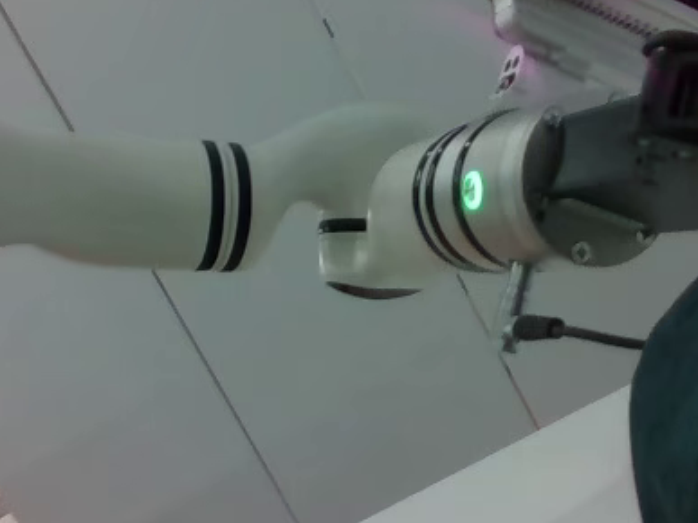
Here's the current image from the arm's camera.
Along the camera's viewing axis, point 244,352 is 5.4 ft out.
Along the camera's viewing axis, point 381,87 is 5.5 ft out.
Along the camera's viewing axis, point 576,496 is 1.8 ft out.
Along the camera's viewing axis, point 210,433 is 5.4 ft out.
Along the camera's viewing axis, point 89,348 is 5.3 ft out.
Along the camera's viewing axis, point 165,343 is 5.4 ft out.
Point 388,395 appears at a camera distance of 5.5 ft.
